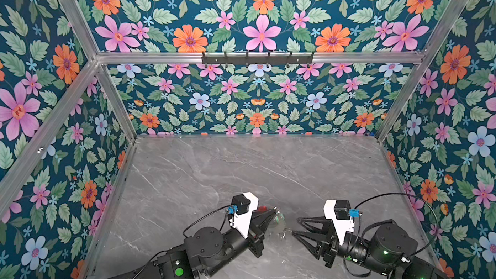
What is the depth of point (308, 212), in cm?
98.9
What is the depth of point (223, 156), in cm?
116.0
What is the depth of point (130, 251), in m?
0.90
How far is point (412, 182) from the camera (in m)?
1.05
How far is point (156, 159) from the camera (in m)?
1.16
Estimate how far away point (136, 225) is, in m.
0.95
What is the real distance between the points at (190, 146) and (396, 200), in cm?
88.6
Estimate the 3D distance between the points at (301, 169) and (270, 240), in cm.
34.8
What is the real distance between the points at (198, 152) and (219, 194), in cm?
24.6
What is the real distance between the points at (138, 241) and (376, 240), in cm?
76.6
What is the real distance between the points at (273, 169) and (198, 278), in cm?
66.8
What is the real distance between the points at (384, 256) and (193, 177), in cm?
76.9
